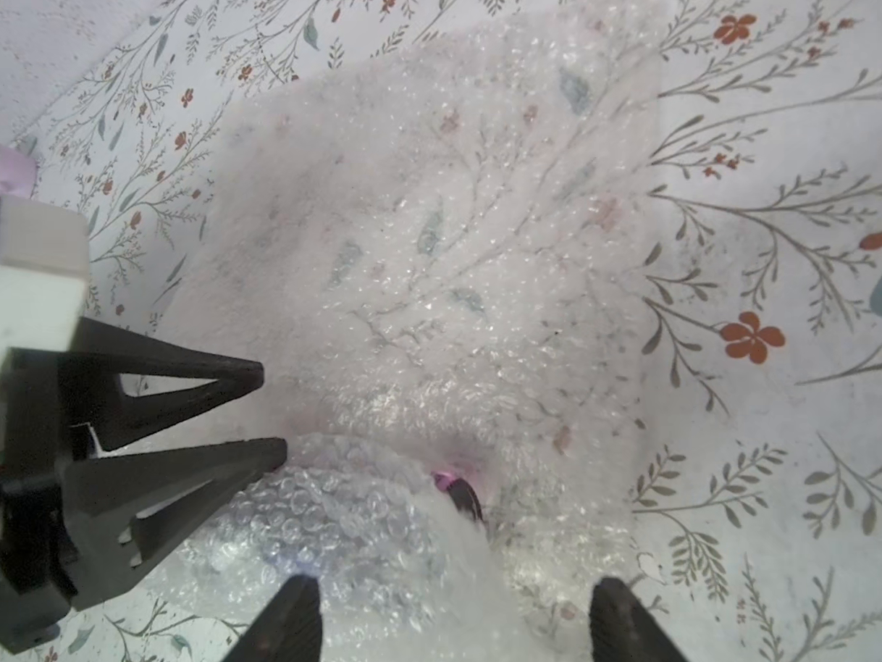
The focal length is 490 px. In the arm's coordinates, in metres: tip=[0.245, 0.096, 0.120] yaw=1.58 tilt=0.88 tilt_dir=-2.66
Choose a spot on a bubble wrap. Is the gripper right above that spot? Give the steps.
Bubble wrap: pixel (428, 238)
Going straight down, the gripper lands at: (597, 550)
Error right in the picture ≈ -0.078 m
Error up in the picture ≈ 0.141 m
Picture right, in the arm's axes = (cos(yaw), sin(yaw)) = (cos(1.58), sin(1.58)) = (-0.009, 1.000)
Picture up, in the arm's axes = (-sin(yaw), cos(yaw)) = (-1.000, -0.009)
Move = error right · picture right + error up · picture up = -0.078 · (-0.009, 1.000) + 0.141 · (-1.000, -0.009) = (-0.140, -0.079) m
Goal = tip + move = (0.245, 0.096) + (-0.140, -0.079) = (0.105, 0.017) m
Length of the move = √((-0.140)² + (-0.079)²) = 0.161 m
Lined up (within 0.02 m)? 0.161 ≥ 0.02, so no
